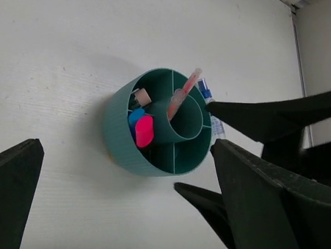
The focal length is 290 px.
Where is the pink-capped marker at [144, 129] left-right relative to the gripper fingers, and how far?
right 1.4 cm
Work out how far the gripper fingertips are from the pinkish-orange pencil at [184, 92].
22.1 cm
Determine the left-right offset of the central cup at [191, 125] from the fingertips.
right 7.9 cm
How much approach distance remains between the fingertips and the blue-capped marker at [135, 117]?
13.4 cm
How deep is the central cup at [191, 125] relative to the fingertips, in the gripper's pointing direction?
15.4 cm
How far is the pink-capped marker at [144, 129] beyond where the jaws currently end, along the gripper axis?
11.6 cm
